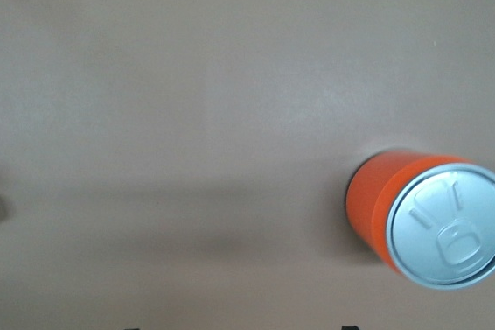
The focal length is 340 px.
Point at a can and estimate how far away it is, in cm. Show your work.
Location: (438, 216)
Opposite edges: (401, 272), (460, 157)
Size in the image = sqrt((460 - 401)^2 + (272 - 157)^2) = 129 px
True size: about 16.5 cm
Depth = focal length * true size / size in the image = 340 * 16.5 / 129 = 43.5 cm
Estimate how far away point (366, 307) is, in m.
0.666
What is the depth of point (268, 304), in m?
0.671
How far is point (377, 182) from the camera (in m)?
0.493
